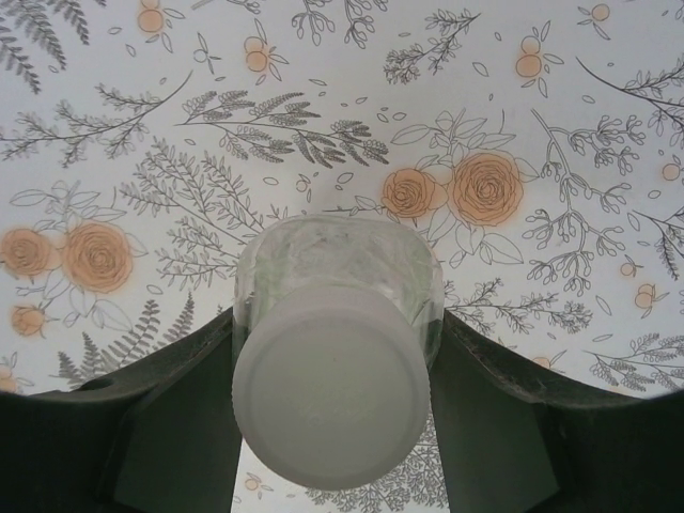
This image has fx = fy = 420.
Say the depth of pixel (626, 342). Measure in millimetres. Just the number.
233
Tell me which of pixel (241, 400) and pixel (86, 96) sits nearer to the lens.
pixel (241, 400)
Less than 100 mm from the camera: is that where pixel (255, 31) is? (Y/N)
N
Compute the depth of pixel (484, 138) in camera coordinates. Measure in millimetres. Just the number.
219
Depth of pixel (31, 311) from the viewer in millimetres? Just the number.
238
